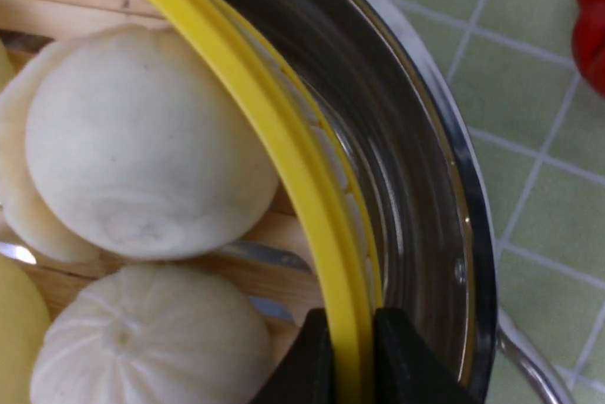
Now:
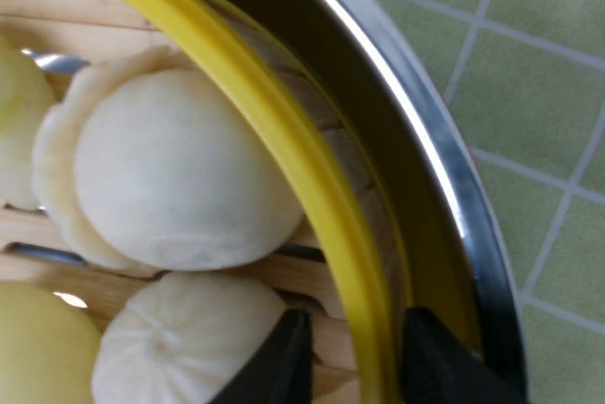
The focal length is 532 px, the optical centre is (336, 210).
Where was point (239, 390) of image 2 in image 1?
on the gripper
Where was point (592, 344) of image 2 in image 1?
[557, 281]
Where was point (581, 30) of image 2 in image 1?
[550, 35]
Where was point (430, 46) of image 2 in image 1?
[433, 46]
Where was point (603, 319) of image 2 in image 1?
[565, 260]
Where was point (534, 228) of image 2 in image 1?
[512, 188]
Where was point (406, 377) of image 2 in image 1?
on the gripper
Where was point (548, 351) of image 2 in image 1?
[522, 286]
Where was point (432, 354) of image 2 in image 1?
on the gripper
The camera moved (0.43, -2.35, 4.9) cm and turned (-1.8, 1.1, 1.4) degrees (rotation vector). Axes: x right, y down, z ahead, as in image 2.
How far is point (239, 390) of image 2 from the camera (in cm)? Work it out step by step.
Same point in image 1: it moves with the camera, so can't triangulate
Depth ≈ 8.3 cm
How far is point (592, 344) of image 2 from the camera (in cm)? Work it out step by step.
Same point in image 1: (557, 281)
Lens distortion: small
Corrected for the turn = (557, 281) rotated by (1.8, -1.1, -1.4) degrees = (546, 258)
Shift in y = 258 - 344 = -86 px
Pixels from centre = 258 - 210 = 48 px
Depth = (focal length · move down - pixels from centre · move ahead) / shift = (532 · (-2.35) - 48 · 4.9) / (-86) = (-1250.2 - 235.2) / (-86) = -1485.4 / (-86) = 17.3 cm
